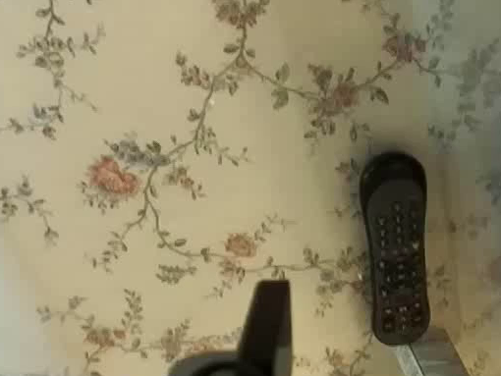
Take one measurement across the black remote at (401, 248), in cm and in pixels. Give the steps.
Real size: about 4.4 cm
Opposite edges: (367, 249), (423, 248)
Size in pixels = sqrt((423 - 367)^2 + (249 - 248)^2) = 56 px
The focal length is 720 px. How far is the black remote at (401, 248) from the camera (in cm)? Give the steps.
Distance from the camera = focal length * real size / size in pixels = 720 * 4.4 / 56 = 56.6 cm
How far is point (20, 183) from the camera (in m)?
0.49
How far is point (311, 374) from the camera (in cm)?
66.2
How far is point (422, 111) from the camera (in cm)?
53.4
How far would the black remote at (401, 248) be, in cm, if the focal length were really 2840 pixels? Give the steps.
Distance from the camera = focal length * real size / size in pixels = 2840 * 4.4 / 56 = 223.1 cm
